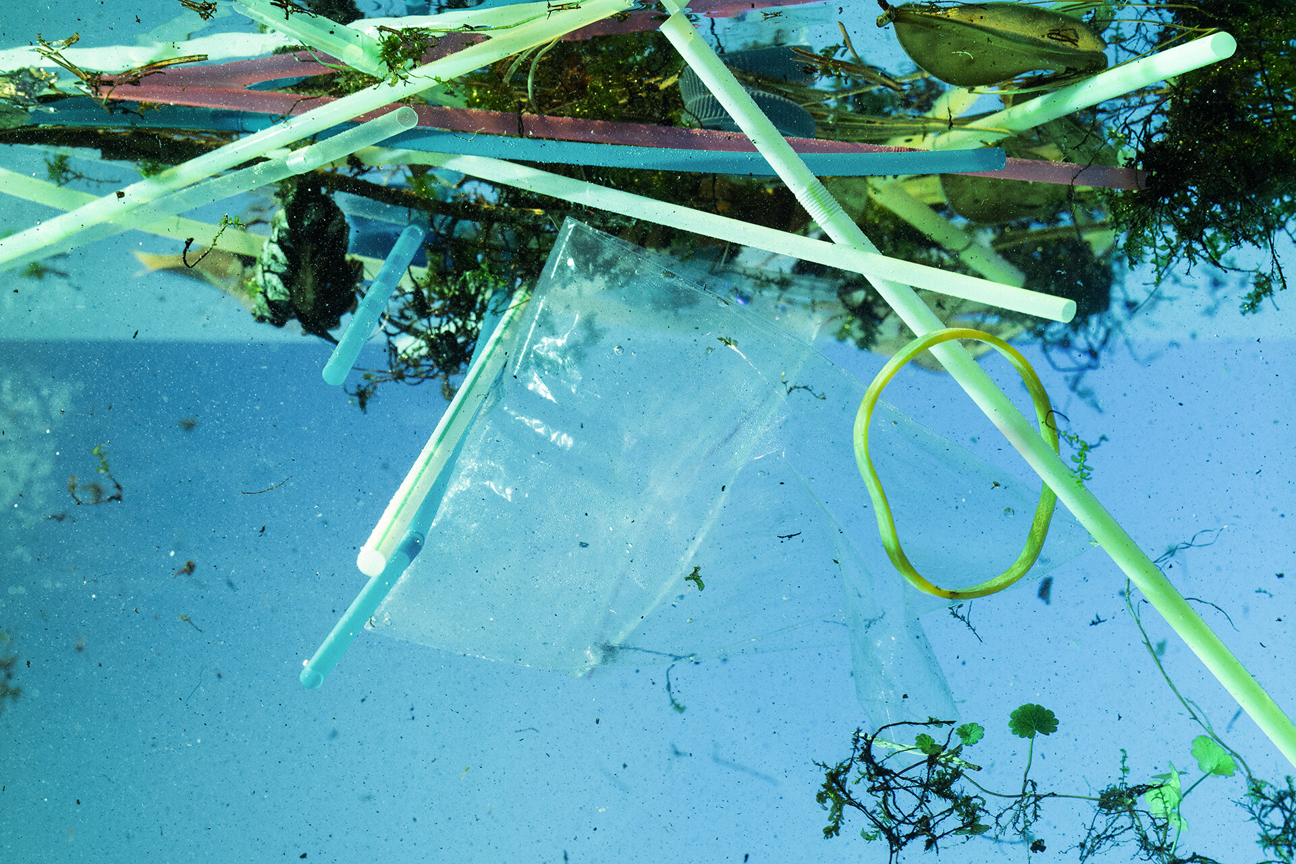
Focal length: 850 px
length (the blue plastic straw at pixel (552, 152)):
0.199 metres.
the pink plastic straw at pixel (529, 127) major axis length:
0.215 metres.
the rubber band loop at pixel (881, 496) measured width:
0.035 metres.
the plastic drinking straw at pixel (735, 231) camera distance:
0.165 metres.
